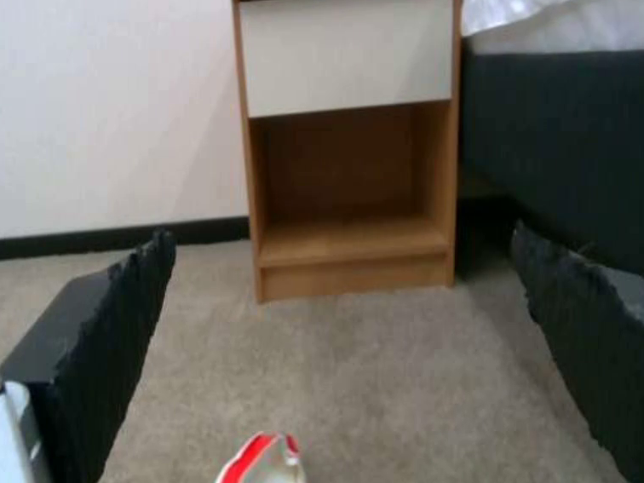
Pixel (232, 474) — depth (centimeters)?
45.2 centimeters
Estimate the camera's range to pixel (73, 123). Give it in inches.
40.3 inches
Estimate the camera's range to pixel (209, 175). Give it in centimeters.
107.0 centimeters
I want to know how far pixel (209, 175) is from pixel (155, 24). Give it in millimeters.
293 millimeters
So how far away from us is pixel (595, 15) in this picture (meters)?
0.409 meters
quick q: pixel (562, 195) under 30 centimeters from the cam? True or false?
false
